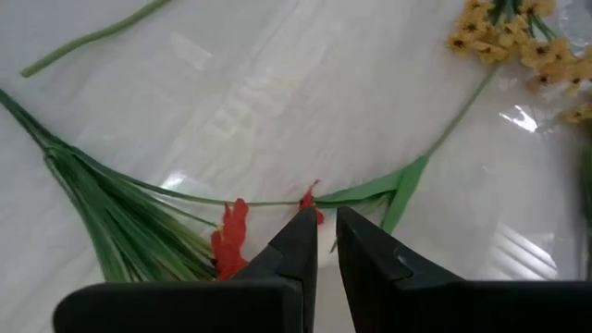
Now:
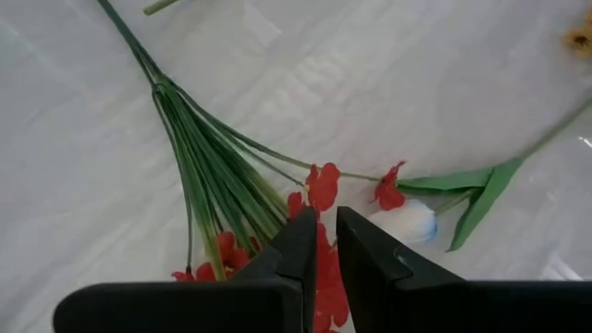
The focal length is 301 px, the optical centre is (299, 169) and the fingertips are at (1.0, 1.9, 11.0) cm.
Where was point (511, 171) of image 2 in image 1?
[419, 170]
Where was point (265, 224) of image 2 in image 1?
[184, 274]
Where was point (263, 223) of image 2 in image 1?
[181, 274]
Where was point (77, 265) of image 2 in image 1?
out of view
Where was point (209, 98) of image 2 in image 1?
[115, 152]
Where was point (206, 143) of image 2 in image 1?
[111, 201]
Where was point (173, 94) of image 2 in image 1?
[67, 156]
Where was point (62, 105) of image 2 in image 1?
out of view
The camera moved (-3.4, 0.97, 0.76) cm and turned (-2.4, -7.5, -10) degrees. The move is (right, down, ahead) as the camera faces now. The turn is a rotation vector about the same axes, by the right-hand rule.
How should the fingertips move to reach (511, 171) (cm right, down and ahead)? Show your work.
In image 1: (419, 170)
Lens distortion: small
Without the rotation = (419, 170) rotated by (2.4, 7.5, 10) degrees = (466, 183)
Shift in x = 466 - 511 = -45 px
Pixels from centre = 466 - 299 = 167 px
Depth = (focal length × move right - pixels from centre × move ahead) / shift = (301 × (-3.4) - 167 × 0.76) / (-45) = (-1023.4 - 126.92) / (-45) = -1150.32 / (-45) = 25.6 cm
Right of the camera ≈ 18.3 cm
Down from the camera ≈ 0.2 cm
From the fingertips = (right, down, depth) - fingertips = (18.3, 0.2, 25.6) - (1.0, 1.9, 11.0) = (17.3, -1.7, 14.6) cm
Between the fingers? no
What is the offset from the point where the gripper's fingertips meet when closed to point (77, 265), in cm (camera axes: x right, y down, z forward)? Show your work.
In image 1: out of view, so can't triangulate
Depth by eye ≈ 17.9 cm
Right of the camera ≈ -13.4 cm
Down from the camera ≈ 5.8 cm
From the fingertips = (right, down, depth) - fingertips = (-13.4, 5.8, 17.9) - (1.0, 1.9, 11.0) = (-14.4, 3.9, 6.9) cm
Between the fingers? no
